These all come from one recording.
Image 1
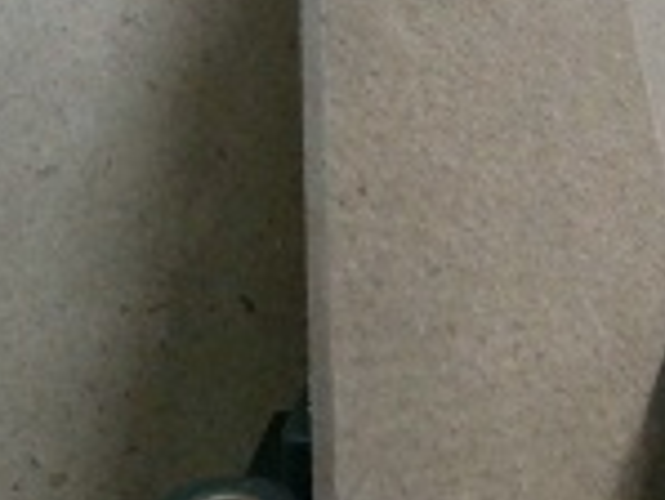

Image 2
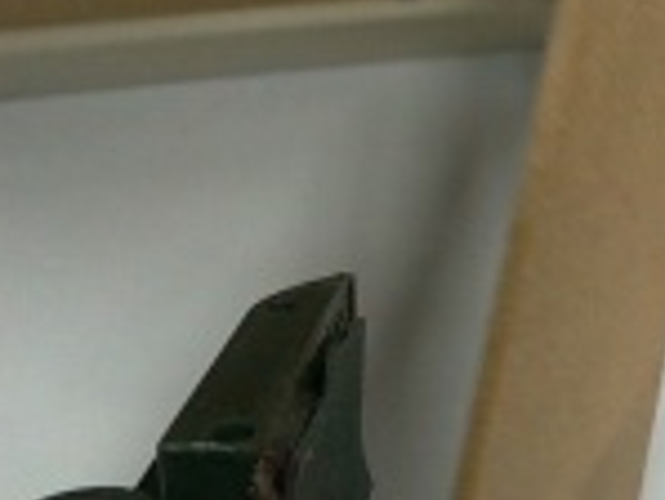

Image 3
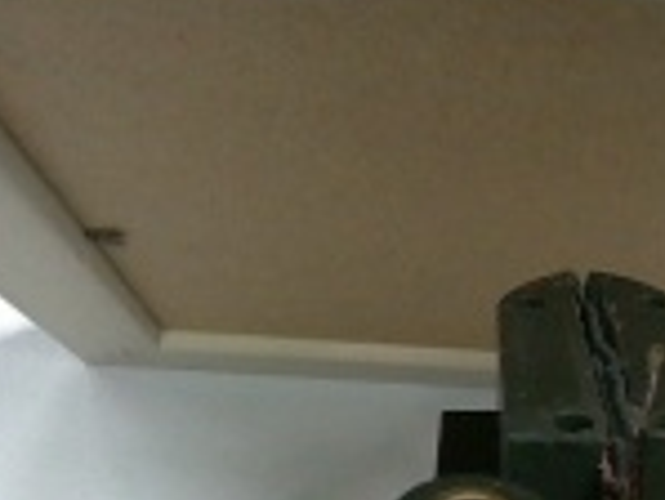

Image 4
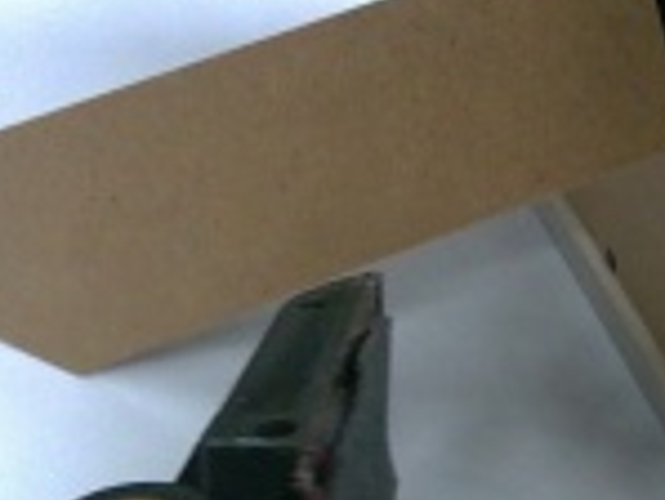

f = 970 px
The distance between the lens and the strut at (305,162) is 0.219 m.
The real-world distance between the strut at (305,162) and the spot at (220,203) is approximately 0.023 m.
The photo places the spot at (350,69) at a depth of 0.209 m.
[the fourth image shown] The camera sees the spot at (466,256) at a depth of 0.300 m.
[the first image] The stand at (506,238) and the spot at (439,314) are 0.011 m apart.
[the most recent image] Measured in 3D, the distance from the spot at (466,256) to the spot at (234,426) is 0.226 m.
